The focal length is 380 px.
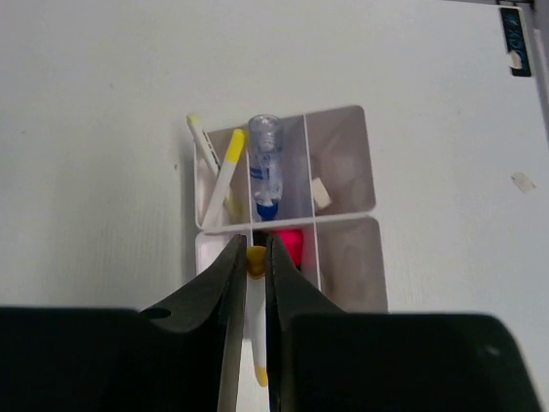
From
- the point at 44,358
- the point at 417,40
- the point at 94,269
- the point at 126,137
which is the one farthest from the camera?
the point at 417,40

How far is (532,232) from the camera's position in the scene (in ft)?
1.57

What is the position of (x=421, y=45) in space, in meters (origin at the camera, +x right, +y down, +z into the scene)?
(0.200, -0.219, 0.511)

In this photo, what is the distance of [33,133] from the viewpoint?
1.330 feet

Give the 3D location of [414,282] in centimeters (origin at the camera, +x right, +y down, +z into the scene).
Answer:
(16.3, 8.9, 44.3)

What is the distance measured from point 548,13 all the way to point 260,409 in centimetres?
66.2

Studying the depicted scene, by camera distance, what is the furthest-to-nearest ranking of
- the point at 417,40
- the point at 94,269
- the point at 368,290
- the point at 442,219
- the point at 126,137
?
the point at 417,40
the point at 442,219
the point at 126,137
the point at 94,269
the point at 368,290

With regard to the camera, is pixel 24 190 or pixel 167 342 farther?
pixel 24 190

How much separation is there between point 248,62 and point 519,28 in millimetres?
405

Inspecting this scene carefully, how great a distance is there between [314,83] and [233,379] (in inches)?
16.98

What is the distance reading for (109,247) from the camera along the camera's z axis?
395mm

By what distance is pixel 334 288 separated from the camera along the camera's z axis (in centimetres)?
38.9

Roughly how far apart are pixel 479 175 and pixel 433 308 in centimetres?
18.2

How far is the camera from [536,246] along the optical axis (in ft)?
1.57

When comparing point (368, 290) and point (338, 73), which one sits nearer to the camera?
point (368, 290)

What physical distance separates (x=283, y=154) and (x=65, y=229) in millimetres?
240

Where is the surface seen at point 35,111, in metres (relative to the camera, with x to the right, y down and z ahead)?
(-0.261, -0.104, 0.411)

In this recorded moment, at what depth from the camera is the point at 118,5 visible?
45.1 cm

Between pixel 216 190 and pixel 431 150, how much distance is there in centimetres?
28.4

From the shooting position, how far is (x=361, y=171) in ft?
1.09

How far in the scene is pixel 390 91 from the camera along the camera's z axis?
489 millimetres

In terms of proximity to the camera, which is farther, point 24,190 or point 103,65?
point 103,65

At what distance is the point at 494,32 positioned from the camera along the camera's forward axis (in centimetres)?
53.5
